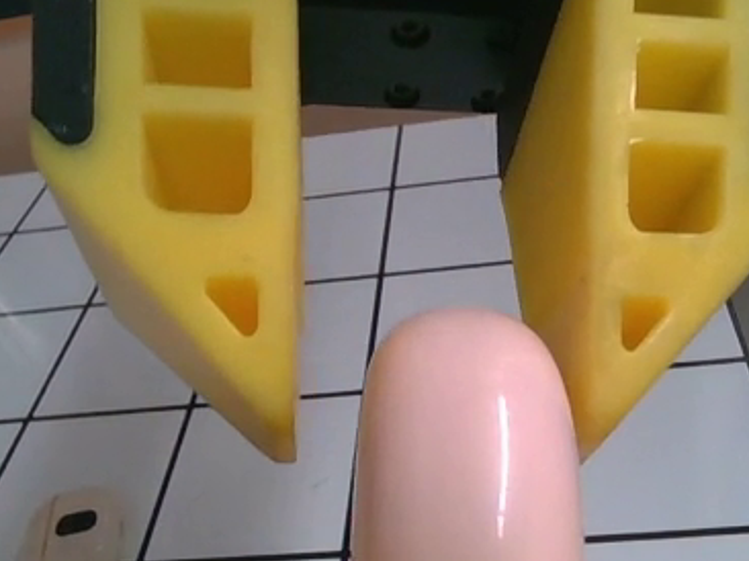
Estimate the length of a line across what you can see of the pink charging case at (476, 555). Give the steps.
True size ≈ 1.9 cm
Endpoints: (355, 555), (582, 555)
Size in the image = 582 − 355 = 227 px
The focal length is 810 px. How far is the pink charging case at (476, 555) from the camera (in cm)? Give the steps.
Depth = focal length × true size / size in the image = 810 × 1.9 / 227 = 6.8 cm
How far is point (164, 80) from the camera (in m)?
0.089
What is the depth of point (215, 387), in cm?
8.5
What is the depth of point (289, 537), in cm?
37.6
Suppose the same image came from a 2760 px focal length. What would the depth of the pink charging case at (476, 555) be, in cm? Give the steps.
Depth = focal length × true size / size in the image = 2760 × 1.9 / 227 = 23.1 cm
